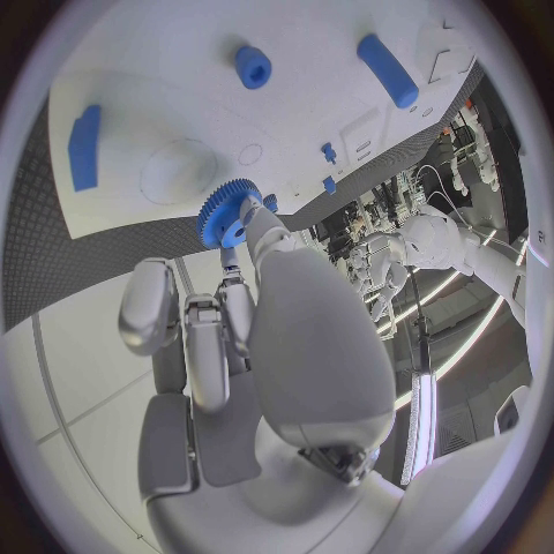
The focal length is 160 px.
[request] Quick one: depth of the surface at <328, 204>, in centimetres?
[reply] 48.8cm.
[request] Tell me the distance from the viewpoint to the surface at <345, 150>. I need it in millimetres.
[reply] It's 180mm away.
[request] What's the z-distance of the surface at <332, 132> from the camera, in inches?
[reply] Approximately 5.4in.
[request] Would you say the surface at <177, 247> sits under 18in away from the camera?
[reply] yes
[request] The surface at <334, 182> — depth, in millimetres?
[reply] The depth is 260mm.
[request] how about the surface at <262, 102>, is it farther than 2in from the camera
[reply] yes
